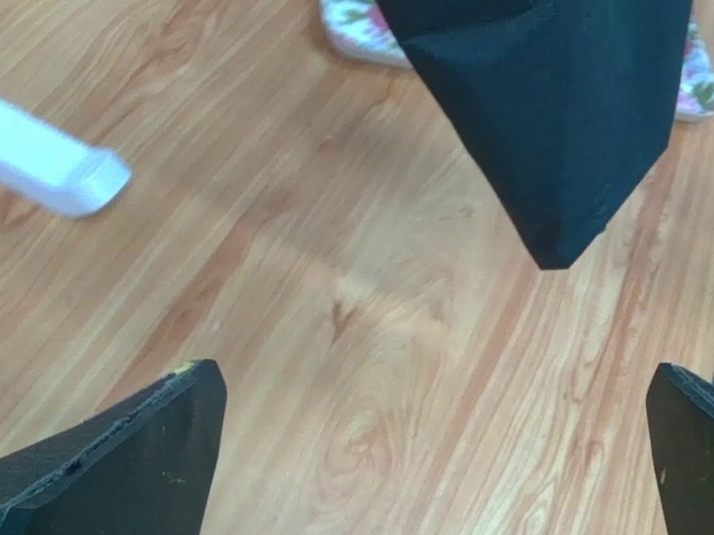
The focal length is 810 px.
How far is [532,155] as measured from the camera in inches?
9.31

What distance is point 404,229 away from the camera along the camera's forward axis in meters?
0.444

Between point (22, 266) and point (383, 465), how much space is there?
185 mm

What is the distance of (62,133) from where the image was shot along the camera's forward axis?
420mm

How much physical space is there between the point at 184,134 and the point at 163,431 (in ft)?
1.112

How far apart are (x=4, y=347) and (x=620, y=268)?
0.330m

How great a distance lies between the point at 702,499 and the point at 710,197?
1.525 feet

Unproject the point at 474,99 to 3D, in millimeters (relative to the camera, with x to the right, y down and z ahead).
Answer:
(33, -46, 222)

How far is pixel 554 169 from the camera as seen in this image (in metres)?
0.241

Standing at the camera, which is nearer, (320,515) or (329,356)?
(320,515)

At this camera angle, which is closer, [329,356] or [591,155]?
[591,155]

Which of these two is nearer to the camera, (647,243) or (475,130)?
(475,130)

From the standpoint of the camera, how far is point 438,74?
217mm

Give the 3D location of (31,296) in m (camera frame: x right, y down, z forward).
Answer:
(-0.142, 0.013, 0.369)

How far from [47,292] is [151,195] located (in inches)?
2.85

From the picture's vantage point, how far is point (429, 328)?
0.413m

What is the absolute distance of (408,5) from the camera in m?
0.203

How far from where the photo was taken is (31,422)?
0.340 m

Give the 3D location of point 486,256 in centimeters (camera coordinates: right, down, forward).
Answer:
(7.4, -0.6, 44.9)

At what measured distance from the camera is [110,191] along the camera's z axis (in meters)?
0.381

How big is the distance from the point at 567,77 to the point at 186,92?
0.280m

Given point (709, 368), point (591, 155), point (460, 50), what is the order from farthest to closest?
point (709, 368) > point (591, 155) > point (460, 50)

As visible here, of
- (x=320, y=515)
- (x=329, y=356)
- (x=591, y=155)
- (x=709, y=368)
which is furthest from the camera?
(x=709, y=368)
